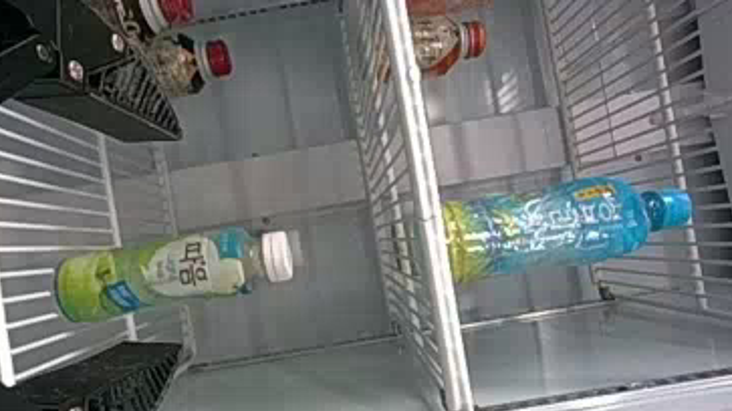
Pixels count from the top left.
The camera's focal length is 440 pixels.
(1) Could you tell me the width of the labelled bottle at (111, 283)? In m, please. Tell me briefly.
Solution: I'd put it at 0.049 m.
(2) I'd like the real length of the labelled bottle at (111, 283), please. In m, please. Tell me briefly.
Solution: Best guess, 0.179 m.
